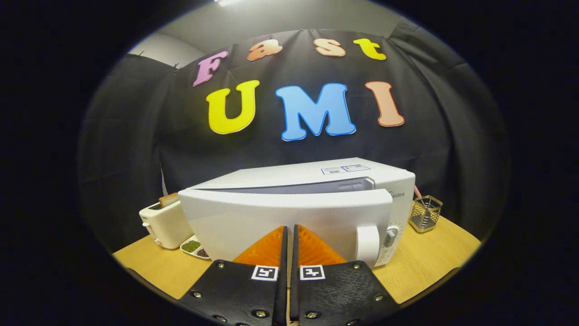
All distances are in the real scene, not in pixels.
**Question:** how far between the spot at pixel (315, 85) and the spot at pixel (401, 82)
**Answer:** 52.5 centimetres.

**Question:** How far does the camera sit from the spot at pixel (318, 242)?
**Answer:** 11.0 centimetres.

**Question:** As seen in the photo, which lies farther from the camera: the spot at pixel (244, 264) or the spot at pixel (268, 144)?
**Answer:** The spot at pixel (268, 144).

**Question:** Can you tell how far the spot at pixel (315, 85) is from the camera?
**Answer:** 61.0 centimetres.

